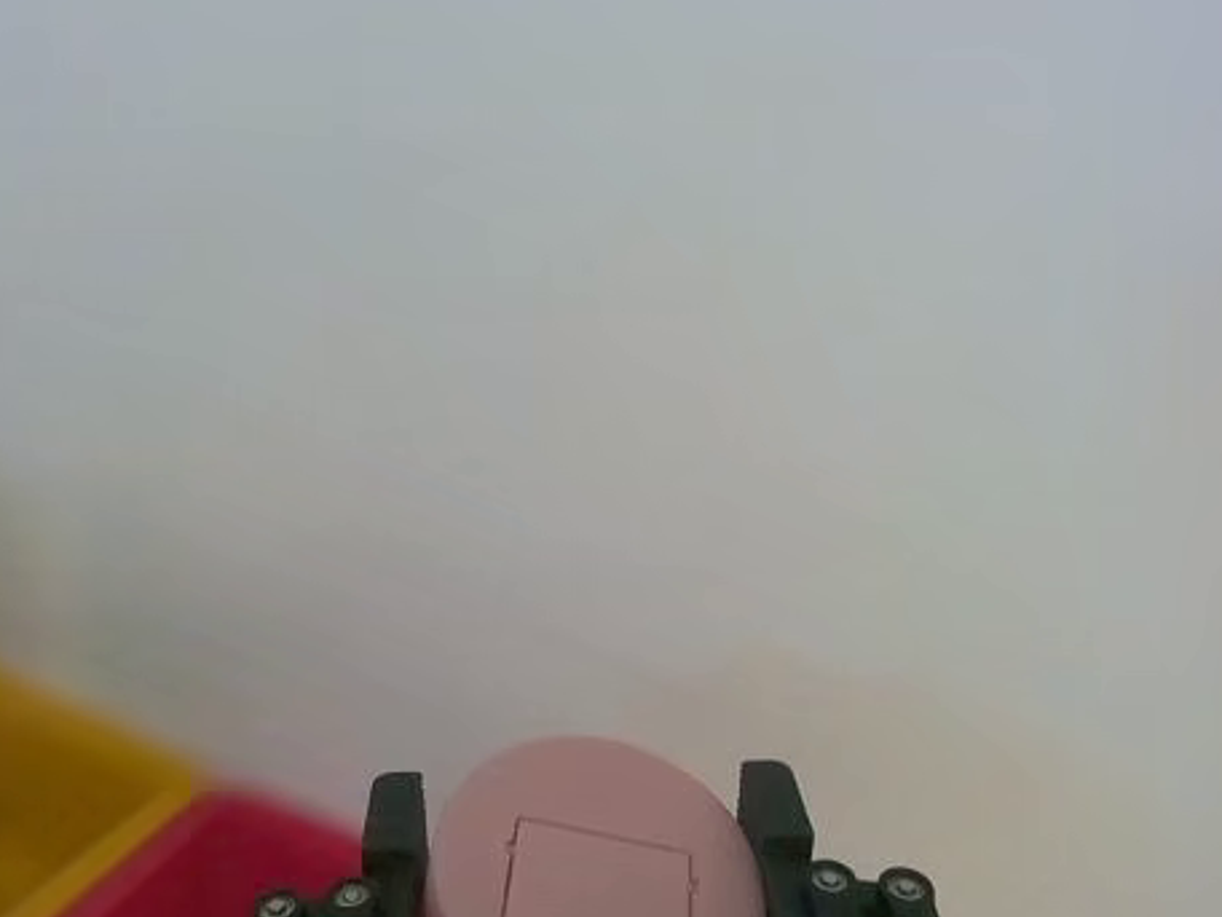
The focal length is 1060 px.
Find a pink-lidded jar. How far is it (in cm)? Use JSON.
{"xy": [577, 880], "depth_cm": 13.7}
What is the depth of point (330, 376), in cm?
30.5
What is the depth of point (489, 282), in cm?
27.2
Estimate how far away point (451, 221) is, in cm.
27.1
